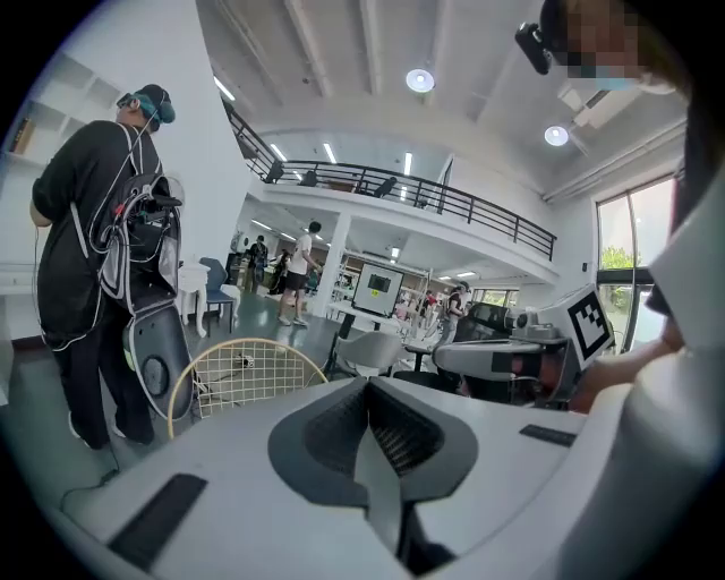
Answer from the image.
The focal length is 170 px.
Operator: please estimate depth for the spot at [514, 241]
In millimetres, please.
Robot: 2929 millimetres.
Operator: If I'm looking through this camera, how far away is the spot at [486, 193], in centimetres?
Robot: 314.2 centimetres.
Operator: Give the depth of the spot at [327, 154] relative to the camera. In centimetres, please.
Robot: 526.8 centimetres.
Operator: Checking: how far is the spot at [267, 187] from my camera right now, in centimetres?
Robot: 352.8 centimetres.
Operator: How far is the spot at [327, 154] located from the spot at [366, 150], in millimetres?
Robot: 1538 millimetres.
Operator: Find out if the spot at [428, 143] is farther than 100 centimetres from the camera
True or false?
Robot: True.
